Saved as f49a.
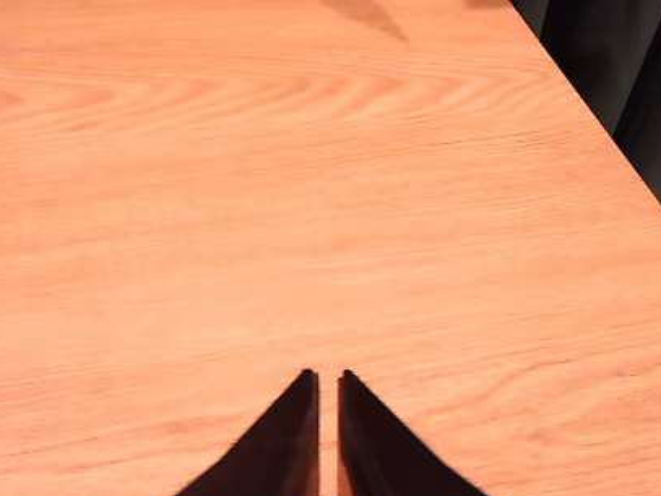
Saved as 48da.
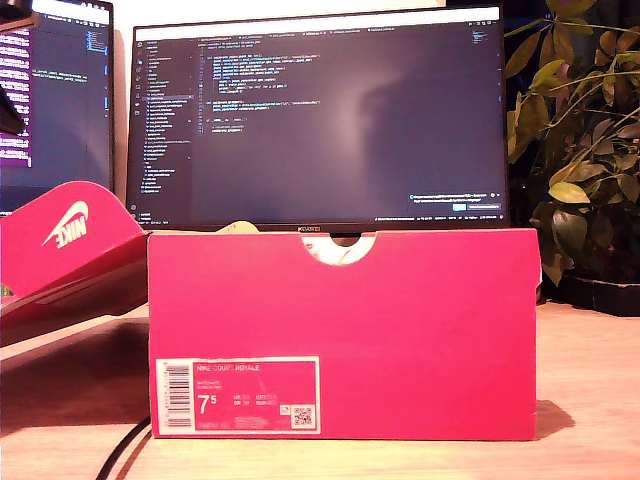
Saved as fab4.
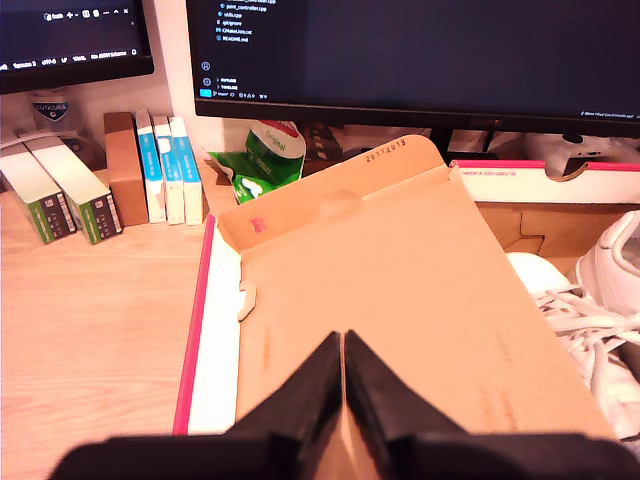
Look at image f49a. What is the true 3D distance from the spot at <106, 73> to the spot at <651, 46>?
Roughly 0.537 m
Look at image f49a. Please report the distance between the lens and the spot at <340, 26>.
Roughly 0.392 m
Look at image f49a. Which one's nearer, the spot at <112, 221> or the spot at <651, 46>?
The spot at <112, 221>
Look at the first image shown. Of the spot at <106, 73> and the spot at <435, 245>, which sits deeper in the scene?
The spot at <106, 73>
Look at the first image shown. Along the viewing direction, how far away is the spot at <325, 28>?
Roughly 0.389 m
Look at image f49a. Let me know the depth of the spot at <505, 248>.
Roughly 0.290 m
